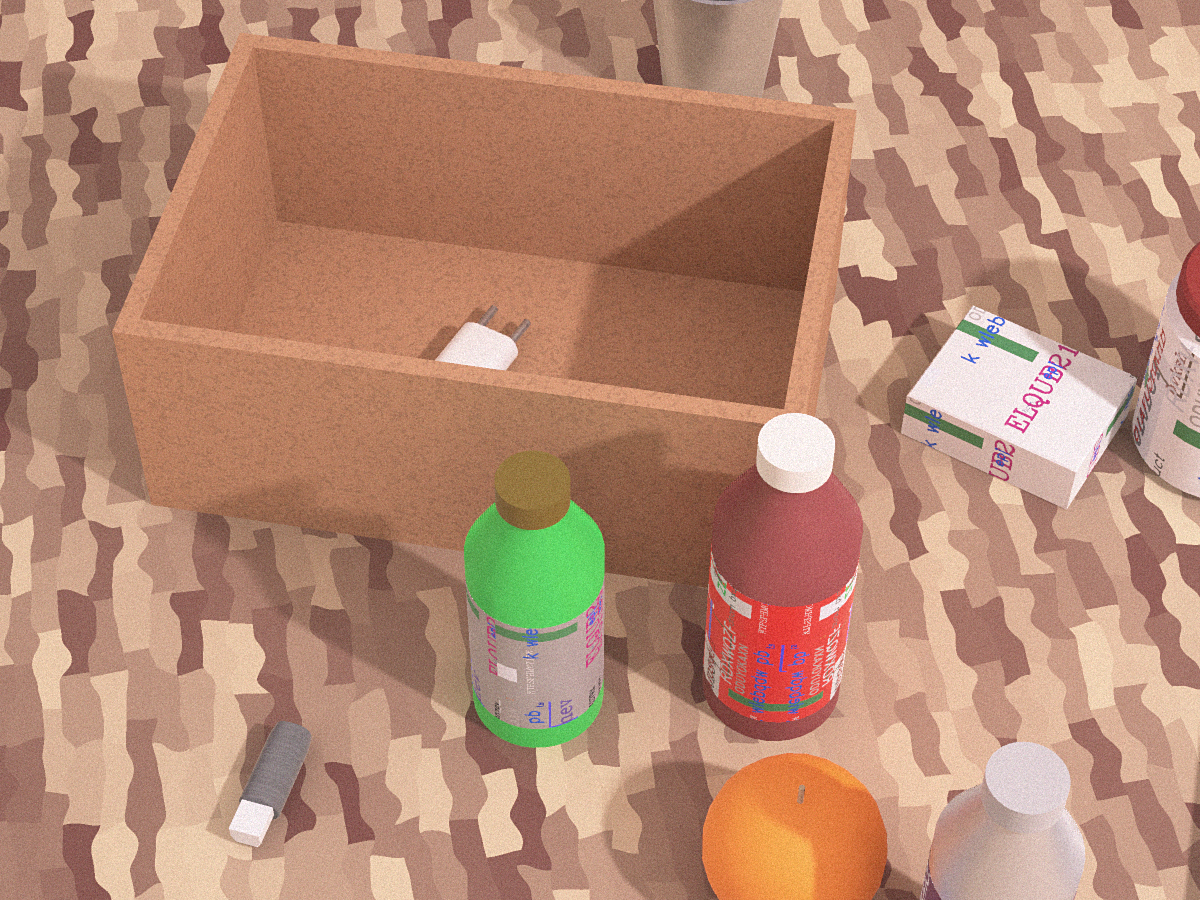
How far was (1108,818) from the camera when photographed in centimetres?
100.7

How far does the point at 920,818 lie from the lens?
100.7 cm

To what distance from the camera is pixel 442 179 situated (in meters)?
1.185

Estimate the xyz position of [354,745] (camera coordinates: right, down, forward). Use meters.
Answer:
(-0.107, 0.128, 1.029)

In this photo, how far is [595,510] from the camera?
3.463 feet

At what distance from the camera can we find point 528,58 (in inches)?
51.85

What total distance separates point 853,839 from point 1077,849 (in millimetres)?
100

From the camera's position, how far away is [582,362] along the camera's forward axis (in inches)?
45.99

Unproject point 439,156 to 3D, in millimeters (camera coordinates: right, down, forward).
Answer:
(-79, -145, 1173)

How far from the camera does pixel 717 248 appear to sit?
1.187 meters

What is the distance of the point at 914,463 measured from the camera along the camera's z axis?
3.713ft

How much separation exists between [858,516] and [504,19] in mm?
492

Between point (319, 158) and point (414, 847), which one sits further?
point (319, 158)

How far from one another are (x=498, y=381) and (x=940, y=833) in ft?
0.896

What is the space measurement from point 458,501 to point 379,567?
0.176 feet

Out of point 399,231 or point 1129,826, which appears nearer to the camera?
point 1129,826

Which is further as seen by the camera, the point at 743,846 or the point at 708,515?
the point at 708,515
